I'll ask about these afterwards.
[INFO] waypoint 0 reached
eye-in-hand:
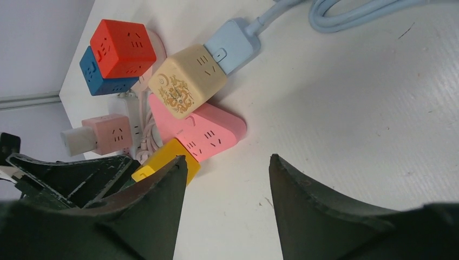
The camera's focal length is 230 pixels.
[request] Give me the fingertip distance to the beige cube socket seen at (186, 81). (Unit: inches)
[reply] about 4.5 inches
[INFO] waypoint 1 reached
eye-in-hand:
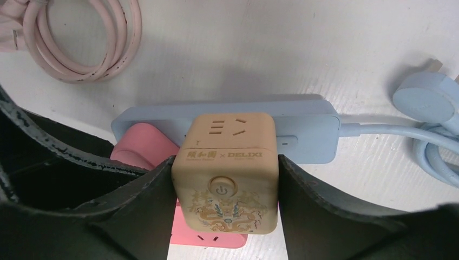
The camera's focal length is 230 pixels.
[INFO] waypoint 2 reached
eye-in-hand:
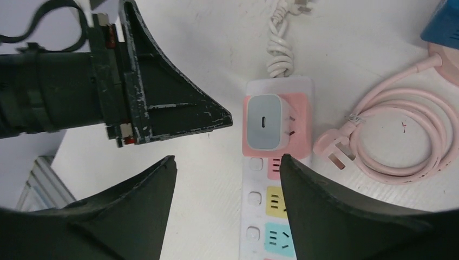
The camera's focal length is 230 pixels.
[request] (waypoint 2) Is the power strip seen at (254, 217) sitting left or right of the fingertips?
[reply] right
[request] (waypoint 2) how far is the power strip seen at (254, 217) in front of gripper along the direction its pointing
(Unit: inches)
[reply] about 0.5 inches
